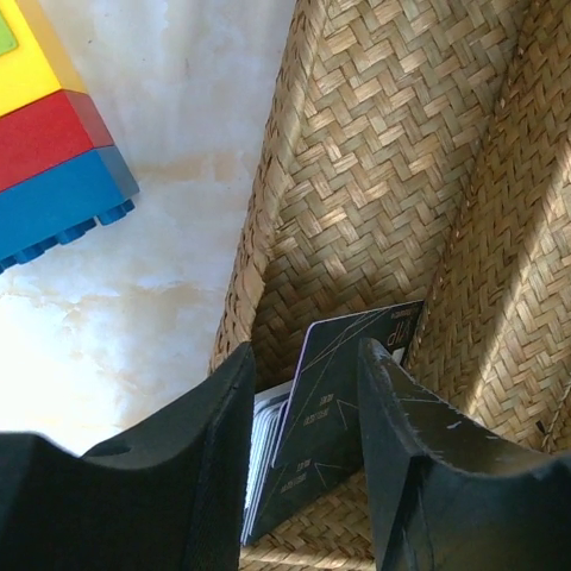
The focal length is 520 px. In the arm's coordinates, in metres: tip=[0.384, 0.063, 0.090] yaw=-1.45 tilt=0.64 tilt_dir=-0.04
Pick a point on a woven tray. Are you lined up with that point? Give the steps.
Woven tray: at (533, 157)
Where the gripper would land if it went straight down: (304, 337)
Gap right in the picture ≈ 0.078 m
Gap up in the picture ≈ 0.055 m
Picture right, in the arm's axes = (cos(yaw), sin(yaw)) = (cos(-1.45), sin(-1.45)) = (0.121, -0.993)
Picture up, in the arm's axes = (-sin(yaw), cos(yaw)) = (0.993, 0.121)
Move = gap right * picture right + gap up * picture up = 0.078 * (0.121, -0.993) + 0.055 * (0.993, 0.121) = (0.064, -0.071) m
Target = tip + move = (0.384, 0.063) + (0.064, -0.071) = (0.448, -0.008) m
Distance to move = sqrt(0.064^2 + (-0.071)^2) = 0.096 m
Lined up (within 0.02 m)? 0.096 >= 0.02, so no
